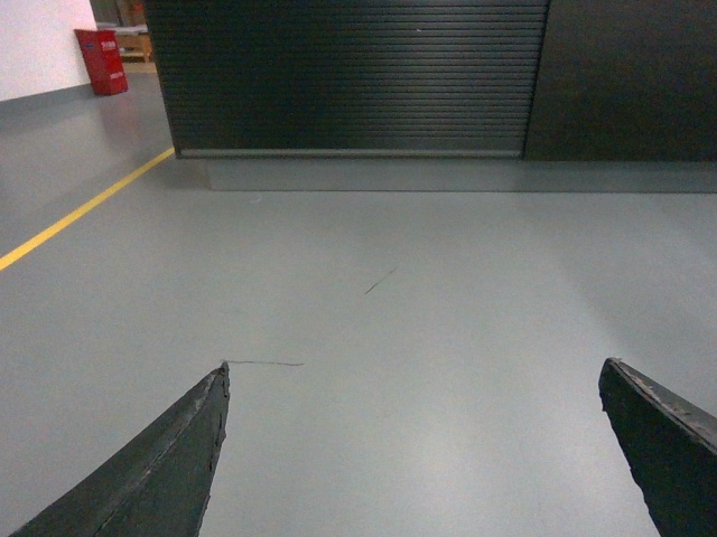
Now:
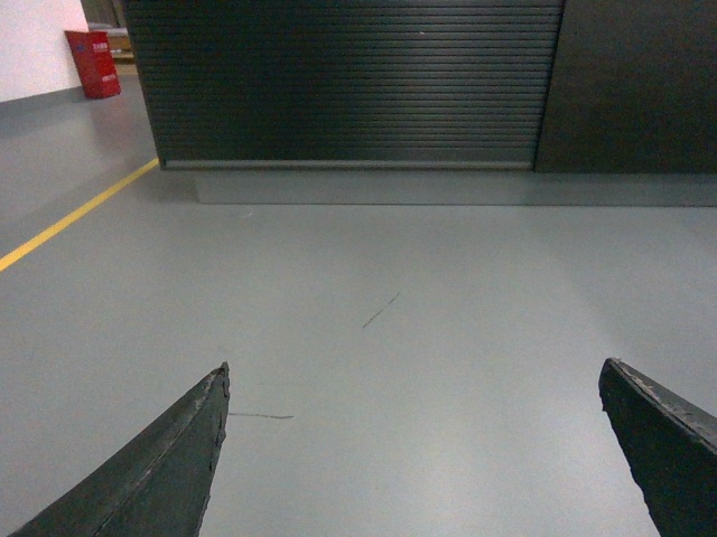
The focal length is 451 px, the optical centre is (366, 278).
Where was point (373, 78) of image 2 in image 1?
[374, 72]
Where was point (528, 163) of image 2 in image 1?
[518, 152]
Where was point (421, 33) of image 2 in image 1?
[418, 30]
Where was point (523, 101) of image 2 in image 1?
[513, 93]
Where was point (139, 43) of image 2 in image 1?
[158, 39]
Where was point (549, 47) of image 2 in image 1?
[535, 43]
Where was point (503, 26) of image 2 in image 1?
[494, 24]
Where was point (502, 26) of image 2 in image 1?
[493, 24]
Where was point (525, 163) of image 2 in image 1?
[515, 152]
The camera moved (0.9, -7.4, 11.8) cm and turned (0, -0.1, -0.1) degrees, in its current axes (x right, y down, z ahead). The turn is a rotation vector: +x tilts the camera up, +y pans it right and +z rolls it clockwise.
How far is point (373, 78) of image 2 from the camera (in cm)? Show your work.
In image 1: (374, 72)
Lens distortion: small
Corrected for the turn = (374, 72) rotated by (0, 0.1, 0.1) degrees = (375, 72)
Shift in y = 72 - 78 = -6 px, too small to triangulate
Estimated depth ≈ 145.0 cm
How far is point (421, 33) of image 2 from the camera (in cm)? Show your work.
In image 1: (418, 30)
Lens distortion: small
Corrected for the turn = (418, 30) rotated by (0, 0.1, 0.1) degrees = (419, 30)
Shift in y = 30 - 33 = -3 px, too small to triangulate
Estimated depth ≈ 138.3 cm
